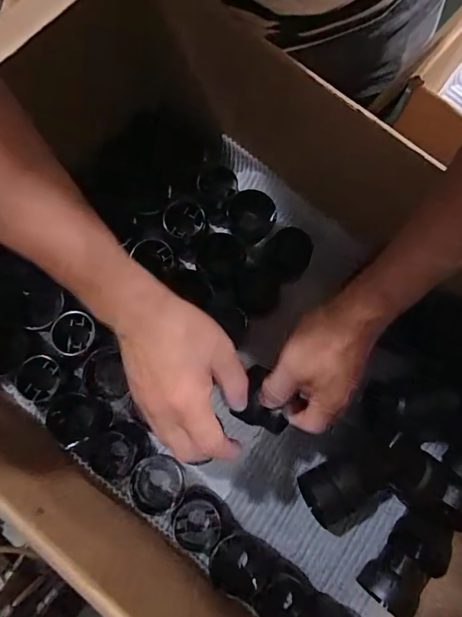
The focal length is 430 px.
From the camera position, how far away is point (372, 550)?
0.45 m

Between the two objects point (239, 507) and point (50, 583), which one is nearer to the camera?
point (239, 507)

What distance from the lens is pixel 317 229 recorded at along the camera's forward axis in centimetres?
48.8

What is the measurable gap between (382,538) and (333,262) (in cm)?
29.7

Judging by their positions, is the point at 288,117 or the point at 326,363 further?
the point at 288,117

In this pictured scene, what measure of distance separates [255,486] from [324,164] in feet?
1.18

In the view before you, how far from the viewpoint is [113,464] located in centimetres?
45.2

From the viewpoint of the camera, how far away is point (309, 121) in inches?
18.60

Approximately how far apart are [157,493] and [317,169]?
0.39 metres

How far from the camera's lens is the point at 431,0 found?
1.661 ft

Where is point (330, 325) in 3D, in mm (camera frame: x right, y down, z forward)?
(78, 14, 337)

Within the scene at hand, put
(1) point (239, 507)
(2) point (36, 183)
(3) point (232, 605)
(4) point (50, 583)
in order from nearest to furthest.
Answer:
(2) point (36, 183), (3) point (232, 605), (1) point (239, 507), (4) point (50, 583)

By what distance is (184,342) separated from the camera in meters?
0.32

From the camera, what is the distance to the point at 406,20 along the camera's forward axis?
1.654 ft

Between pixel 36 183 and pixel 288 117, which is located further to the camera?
pixel 288 117

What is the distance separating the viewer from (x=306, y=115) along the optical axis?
18.58 inches

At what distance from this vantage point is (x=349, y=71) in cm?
51.5

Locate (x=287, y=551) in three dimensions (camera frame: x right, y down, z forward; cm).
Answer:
(5.9, 25.6, 45.3)

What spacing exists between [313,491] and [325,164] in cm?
35.1

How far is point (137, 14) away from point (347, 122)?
0.24 meters

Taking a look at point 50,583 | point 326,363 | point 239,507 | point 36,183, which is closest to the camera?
point 36,183

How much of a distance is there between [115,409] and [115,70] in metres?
0.36

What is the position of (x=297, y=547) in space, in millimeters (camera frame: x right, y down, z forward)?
(70, 253, 455)
